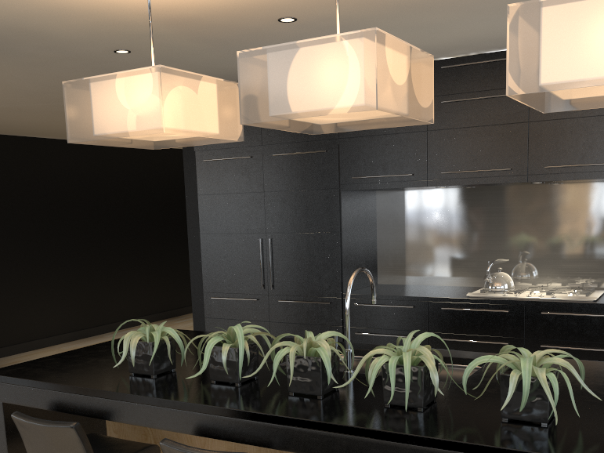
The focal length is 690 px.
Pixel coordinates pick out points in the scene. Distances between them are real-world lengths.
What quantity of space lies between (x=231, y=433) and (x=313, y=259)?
3418mm

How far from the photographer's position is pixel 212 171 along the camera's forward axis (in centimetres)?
614

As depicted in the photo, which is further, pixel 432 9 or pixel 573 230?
pixel 573 230

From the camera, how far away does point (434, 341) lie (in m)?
5.18

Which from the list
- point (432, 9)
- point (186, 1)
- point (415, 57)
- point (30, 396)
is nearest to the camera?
point (415, 57)

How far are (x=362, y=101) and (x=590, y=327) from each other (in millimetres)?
3075

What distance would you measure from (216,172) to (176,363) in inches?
129

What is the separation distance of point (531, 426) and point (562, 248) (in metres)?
3.63

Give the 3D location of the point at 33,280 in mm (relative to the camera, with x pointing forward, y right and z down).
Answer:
(8974, -3495, 697)

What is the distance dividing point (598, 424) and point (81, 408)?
1.89 m

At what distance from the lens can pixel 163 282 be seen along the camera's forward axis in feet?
36.6

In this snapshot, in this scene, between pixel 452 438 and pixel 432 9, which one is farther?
pixel 432 9

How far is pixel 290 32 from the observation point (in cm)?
420

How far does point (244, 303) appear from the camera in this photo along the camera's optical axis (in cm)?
604

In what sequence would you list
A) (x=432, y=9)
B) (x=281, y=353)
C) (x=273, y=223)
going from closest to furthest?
(x=281, y=353)
(x=432, y=9)
(x=273, y=223)

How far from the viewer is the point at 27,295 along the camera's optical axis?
8.89 m

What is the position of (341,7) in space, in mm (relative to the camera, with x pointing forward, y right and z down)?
(3720, 204, -1107)

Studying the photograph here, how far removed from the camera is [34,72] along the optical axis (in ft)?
16.6

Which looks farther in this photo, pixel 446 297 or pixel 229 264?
pixel 229 264

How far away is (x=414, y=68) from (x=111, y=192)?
829 centimetres

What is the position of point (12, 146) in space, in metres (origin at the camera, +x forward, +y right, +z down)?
(8.82, -3.61, -0.98)

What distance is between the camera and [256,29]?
4.10 metres

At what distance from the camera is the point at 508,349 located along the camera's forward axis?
221 cm
